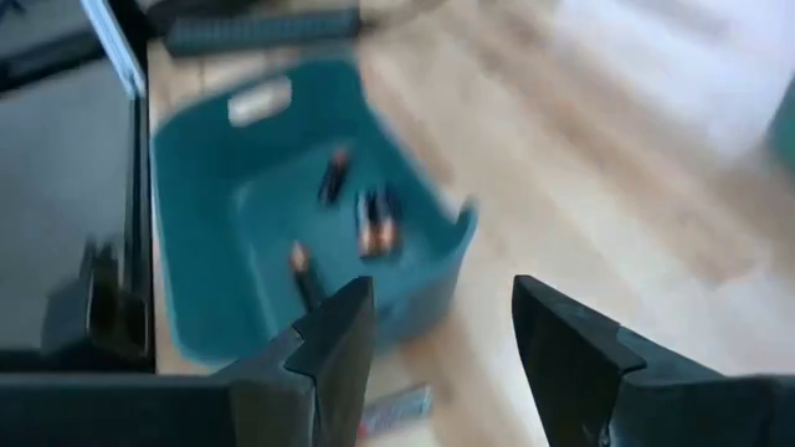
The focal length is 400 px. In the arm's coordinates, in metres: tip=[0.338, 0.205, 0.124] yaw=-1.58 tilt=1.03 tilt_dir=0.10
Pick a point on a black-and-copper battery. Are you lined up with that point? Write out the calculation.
Black-and-copper battery: at (338, 167)
Spot straight below the gripper: (471, 410)
Error right in the image ≈ -0.084 m
Error up in the image ≈ 0.177 m
Image right, in the arm's axes = (cos(yaw), sin(yaw)) = (cos(-1.58), sin(-1.58)) = (-0.009, -1.000)
Image up, in the arm's axes = (-sin(yaw), cos(yaw)) = (1.000, -0.009)
Move = error right × image right + error up × image up = -0.084 × (-0.009, -1.000) + 0.177 × (1.000, -0.009) = (0.178, 0.082) m
Target = tip + move = (0.338, 0.205) + (0.178, 0.082) = (0.516, 0.287) m
Distance to move = √(0.178² + 0.082²) = 0.196 m
Lined up (within 0.02 m)? 0.196 ≥ 0.02, so no
